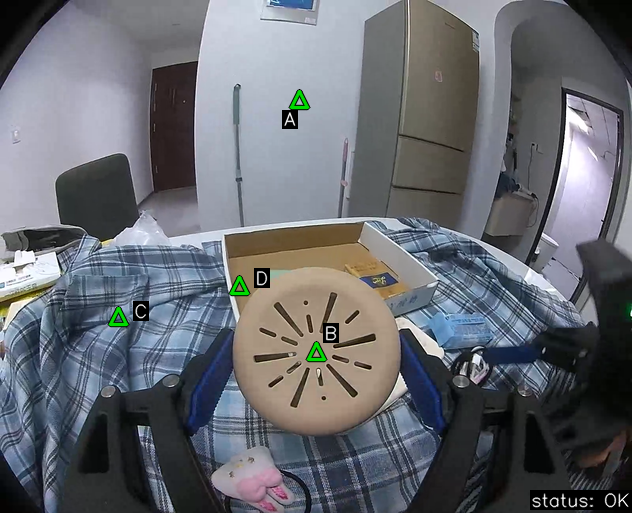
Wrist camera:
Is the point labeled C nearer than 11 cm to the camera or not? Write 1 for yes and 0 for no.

0

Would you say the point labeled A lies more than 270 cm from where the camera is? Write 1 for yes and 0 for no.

0

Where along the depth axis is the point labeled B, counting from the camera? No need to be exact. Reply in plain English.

10 cm from the camera.

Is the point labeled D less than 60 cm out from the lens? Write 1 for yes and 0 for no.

1

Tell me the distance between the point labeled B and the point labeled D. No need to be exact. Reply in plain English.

Close to 22 cm.

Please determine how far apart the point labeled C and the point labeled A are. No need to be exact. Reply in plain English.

Around 137 cm.

